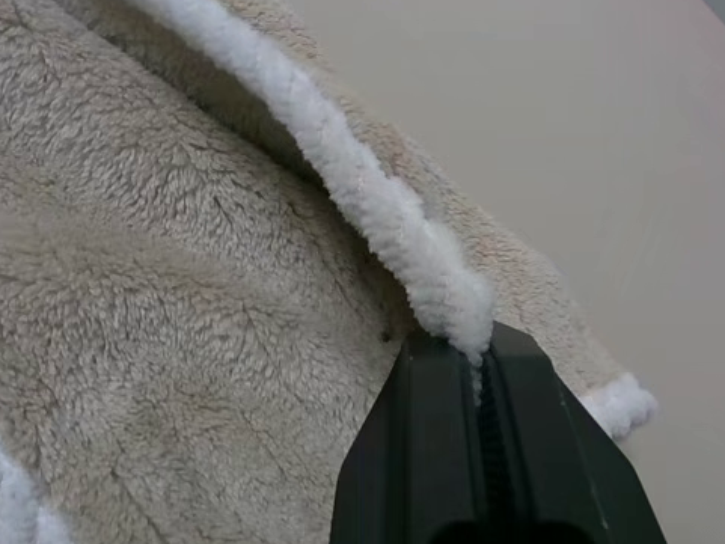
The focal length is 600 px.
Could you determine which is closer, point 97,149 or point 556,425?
point 556,425

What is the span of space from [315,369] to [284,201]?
28 millimetres

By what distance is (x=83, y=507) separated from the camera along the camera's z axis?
0.255ft

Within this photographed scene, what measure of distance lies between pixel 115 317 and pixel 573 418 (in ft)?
0.20

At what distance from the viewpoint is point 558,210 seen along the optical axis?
194 millimetres

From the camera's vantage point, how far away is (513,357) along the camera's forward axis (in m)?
0.07

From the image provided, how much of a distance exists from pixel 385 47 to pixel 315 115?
113 mm

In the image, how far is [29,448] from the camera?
0.08m

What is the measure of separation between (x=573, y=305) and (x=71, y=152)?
0.10 m

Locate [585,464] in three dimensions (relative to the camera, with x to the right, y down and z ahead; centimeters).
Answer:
(2.4, 2.1, 6.2)

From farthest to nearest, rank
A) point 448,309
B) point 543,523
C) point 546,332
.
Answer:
point 546,332
point 448,309
point 543,523

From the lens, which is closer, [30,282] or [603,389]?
[30,282]

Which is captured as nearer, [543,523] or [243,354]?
[543,523]

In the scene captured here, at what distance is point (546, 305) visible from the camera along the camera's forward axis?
0.12 m

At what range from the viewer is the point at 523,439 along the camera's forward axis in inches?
2.51

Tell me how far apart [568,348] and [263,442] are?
0.206 ft

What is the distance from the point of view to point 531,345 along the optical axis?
76 mm

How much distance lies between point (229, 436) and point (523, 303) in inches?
2.41

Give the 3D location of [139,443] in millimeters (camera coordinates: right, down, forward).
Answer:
(-31, 24, 83)

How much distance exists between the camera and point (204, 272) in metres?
0.09

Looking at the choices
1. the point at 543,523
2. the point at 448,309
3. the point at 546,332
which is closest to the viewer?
the point at 543,523

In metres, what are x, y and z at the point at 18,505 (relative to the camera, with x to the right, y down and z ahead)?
(-0.043, 0.029, 0.076)

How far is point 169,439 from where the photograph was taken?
0.279 ft
